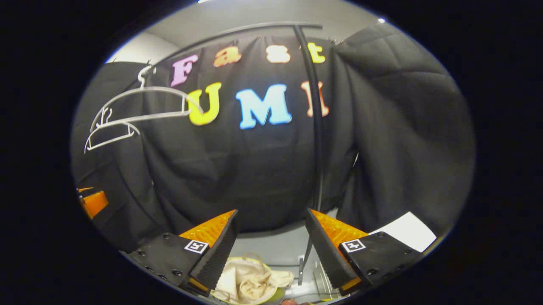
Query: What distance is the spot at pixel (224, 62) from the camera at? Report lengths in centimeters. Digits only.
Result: 75.3
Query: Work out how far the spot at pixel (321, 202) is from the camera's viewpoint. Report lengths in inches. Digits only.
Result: 41.9
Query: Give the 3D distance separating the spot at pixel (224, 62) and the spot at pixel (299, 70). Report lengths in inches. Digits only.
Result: 22.5
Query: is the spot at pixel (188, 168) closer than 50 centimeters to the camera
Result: No
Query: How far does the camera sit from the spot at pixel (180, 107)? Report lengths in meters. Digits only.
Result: 0.795
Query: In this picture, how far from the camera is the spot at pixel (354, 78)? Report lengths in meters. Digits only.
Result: 0.671
